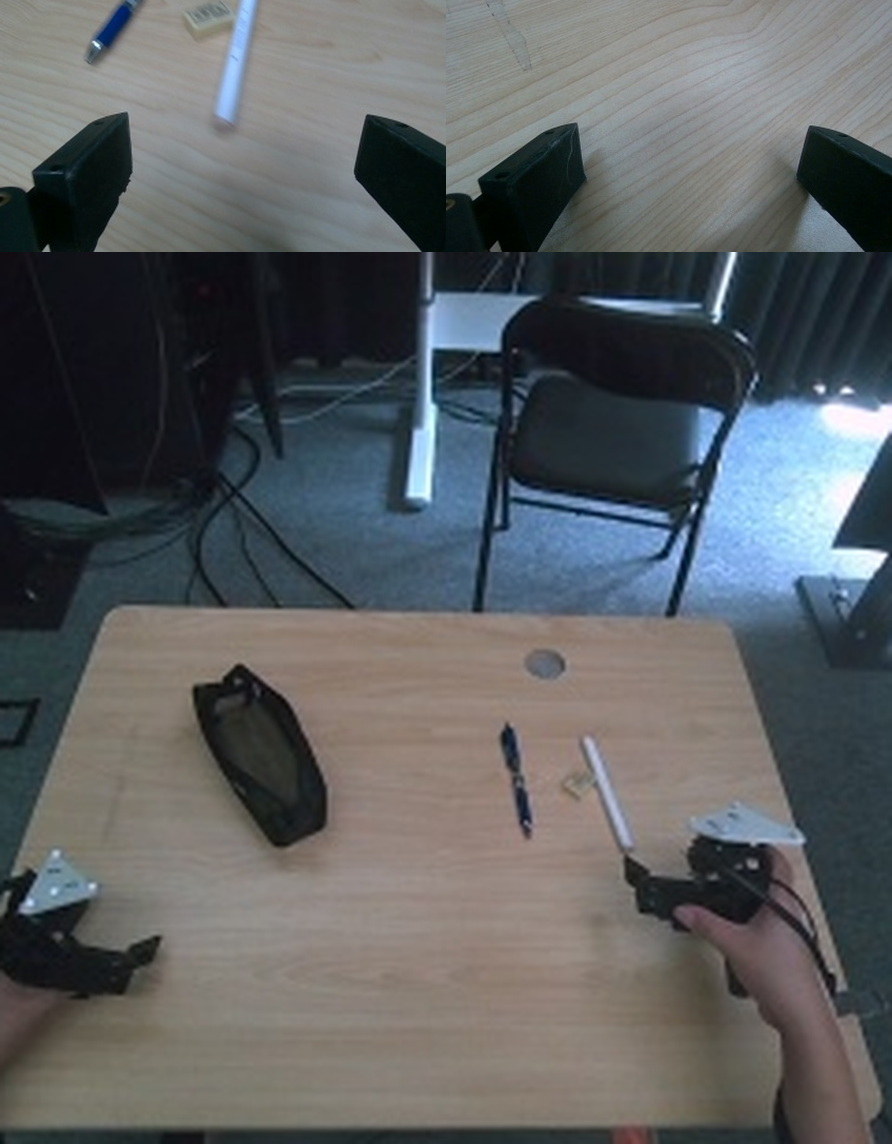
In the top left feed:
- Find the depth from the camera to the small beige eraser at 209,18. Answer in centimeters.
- About 19.5 cm.
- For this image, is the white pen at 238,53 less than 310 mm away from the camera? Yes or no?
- yes
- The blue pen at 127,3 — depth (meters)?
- Somewhere near 0.206 m.
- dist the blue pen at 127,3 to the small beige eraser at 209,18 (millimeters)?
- Roughly 66 mm in a straight line.
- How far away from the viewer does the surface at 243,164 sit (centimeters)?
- Estimated at 15.3 cm.
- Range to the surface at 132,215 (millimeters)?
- I'd estimate 139 mm.
